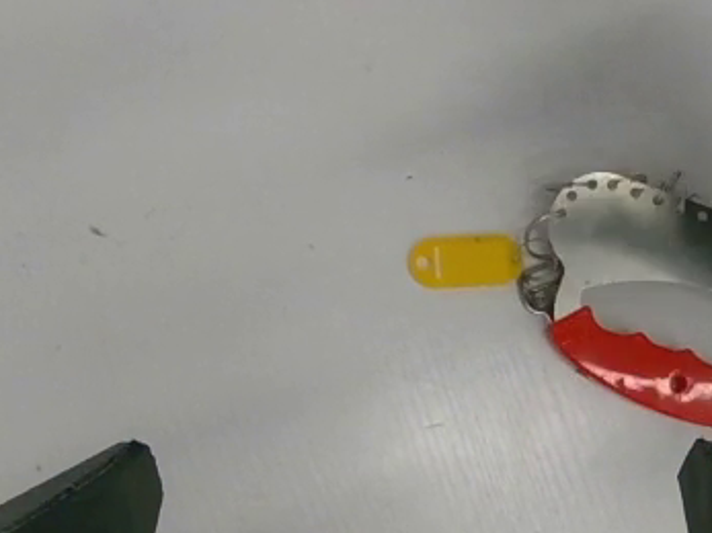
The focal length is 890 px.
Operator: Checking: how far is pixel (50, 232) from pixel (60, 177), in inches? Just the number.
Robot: 1.0
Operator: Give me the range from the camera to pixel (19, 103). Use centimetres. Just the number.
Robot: 41.2
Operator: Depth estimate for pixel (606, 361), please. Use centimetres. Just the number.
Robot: 36.4
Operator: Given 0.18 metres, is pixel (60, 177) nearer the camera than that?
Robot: no
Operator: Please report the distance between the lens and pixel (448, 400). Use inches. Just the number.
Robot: 14.8
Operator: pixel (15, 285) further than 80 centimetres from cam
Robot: no
